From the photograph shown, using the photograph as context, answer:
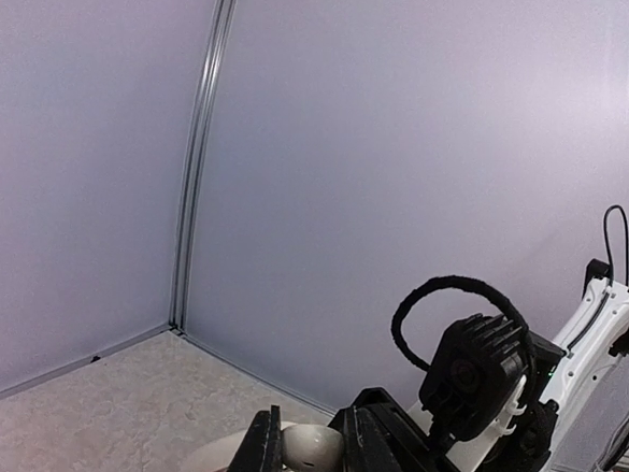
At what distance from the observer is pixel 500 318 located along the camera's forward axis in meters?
0.139

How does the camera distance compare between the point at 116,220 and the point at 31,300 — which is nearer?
the point at 31,300

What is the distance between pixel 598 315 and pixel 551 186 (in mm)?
288

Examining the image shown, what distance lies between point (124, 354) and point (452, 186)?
71.1cm

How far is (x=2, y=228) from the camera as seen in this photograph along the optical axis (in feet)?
1.493

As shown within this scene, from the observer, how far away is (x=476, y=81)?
0.557m

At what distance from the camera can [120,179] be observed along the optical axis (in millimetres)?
658

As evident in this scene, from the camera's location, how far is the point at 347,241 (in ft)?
2.278

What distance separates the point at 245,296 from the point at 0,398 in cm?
55.1

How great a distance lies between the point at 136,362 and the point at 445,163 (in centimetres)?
69.6

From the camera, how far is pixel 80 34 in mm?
478

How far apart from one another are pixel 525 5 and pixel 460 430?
66.5 cm

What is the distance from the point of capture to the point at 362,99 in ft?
2.122

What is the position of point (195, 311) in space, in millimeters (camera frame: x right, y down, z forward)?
(-291, 184, 887)

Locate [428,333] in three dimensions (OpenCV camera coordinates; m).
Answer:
(0.205, 0.175, 0.648)

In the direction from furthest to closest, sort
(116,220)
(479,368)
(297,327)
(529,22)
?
(297,327), (116,220), (529,22), (479,368)

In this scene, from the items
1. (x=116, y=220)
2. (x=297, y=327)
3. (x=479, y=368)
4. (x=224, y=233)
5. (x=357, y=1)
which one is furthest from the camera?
(x=224, y=233)

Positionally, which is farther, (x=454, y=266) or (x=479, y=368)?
(x=454, y=266)

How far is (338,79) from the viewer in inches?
26.03

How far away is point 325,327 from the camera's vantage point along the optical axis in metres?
0.737

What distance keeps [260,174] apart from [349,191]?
19.4 centimetres

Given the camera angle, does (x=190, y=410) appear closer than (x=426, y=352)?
Yes

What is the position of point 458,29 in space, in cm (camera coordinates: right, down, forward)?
(24.9, -35.3, 55.4)
